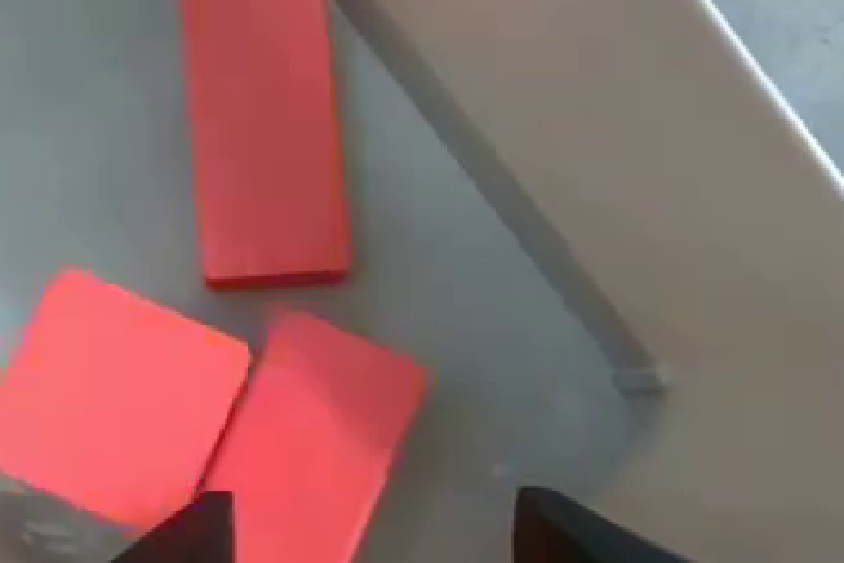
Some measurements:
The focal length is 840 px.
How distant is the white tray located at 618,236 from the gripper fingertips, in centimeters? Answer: About 8.0 centimetres.
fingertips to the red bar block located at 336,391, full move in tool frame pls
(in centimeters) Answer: It's 0.5 centimetres left, 0.2 centimetres up and 4.2 centimetres forward.
